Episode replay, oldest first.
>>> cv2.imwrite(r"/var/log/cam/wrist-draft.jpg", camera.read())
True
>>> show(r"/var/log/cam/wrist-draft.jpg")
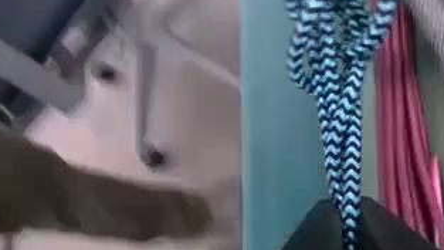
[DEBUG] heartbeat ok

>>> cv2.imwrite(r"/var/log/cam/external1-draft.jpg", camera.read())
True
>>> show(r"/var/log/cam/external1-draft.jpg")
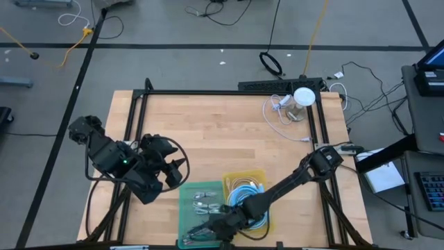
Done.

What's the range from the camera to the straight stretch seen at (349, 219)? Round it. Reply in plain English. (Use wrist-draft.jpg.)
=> It's about 9 centimeters away.
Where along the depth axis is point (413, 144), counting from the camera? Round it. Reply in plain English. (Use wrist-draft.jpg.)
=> 15 centimeters from the camera.
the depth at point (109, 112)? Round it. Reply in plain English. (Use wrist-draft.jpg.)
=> Approximately 151 centimeters.
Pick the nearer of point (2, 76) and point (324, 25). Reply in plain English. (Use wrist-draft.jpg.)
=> Closer: point (324, 25)
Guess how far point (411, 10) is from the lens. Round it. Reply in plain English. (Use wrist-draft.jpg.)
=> Close to 15 centimeters.
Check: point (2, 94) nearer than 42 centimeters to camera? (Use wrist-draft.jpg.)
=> No.
